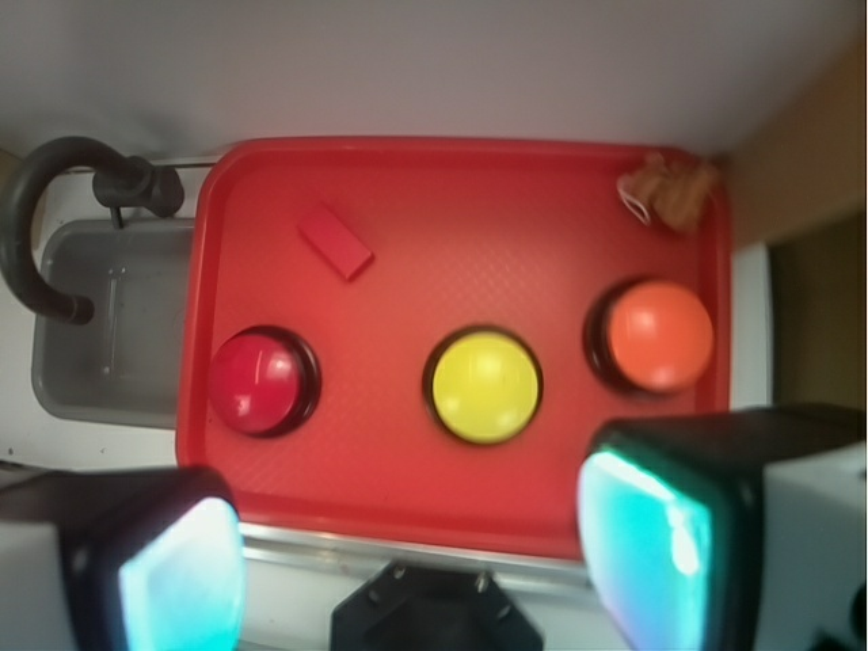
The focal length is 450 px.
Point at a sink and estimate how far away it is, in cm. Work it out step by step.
Pixel: (110, 327)
Endpoints: (100, 422), (118, 227)
Apparent span = √((118 - 100)² + (422 - 227)²) = 196 px
Physical span ≈ 16.7 cm
Distance = focal length · physical span / apparent span = 450 · 16.7 / 196 = 38.3 cm
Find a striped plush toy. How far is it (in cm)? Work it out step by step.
Pixel: (665, 190)
Endpoints: (619, 178), (708, 199)
Apparent span = √((708 - 619)² + (199 - 178)²) = 91 px
Physical span ≈ 6.4 cm
Distance = focal length · physical span / apparent span = 450 · 6.4 / 91 = 31.6 cm
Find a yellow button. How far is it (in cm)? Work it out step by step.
Pixel: (484, 384)
Endpoints: (441, 343), (525, 426)
Apparent span = √((525 - 441)² + (426 - 343)²) = 118 px
Physical span ≈ 8.1 cm
Distance = focal length · physical span / apparent span = 450 · 8.1 / 118 = 30.9 cm
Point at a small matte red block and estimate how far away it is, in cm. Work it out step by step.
Pixel: (337, 243)
Endpoints: (321, 254), (348, 227)
Apparent span = √((348 - 321)² + (254 - 227)²) = 38 px
Physical span ≈ 2.9 cm
Distance = focal length · physical span / apparent span = 450 · 2.9 / 38 = 34.3 cm
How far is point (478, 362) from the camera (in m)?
0.304
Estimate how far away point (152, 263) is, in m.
0.368
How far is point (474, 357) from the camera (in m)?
0.305
